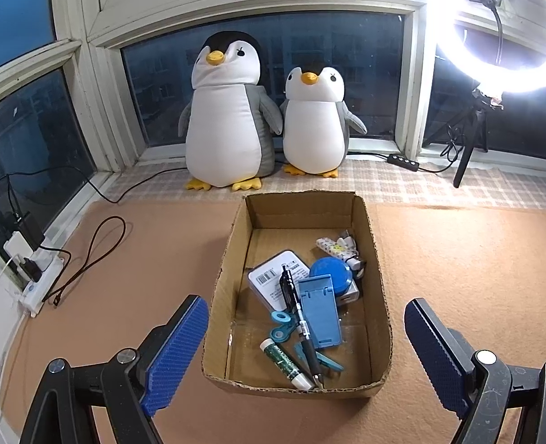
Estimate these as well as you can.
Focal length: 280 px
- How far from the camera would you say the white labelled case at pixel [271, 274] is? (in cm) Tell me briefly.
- 36.9 centimetres from the camera.
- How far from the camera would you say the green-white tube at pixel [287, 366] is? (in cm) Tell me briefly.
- 27.3 centimetres from the camera.
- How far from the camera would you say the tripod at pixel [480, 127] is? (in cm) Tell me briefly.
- 46.3 centimetres from the camera.
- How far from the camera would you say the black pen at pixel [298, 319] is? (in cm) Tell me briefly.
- 31.0 centimetres from the camera.
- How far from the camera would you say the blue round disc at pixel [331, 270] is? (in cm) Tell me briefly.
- 34.1 centimetres from the camera.
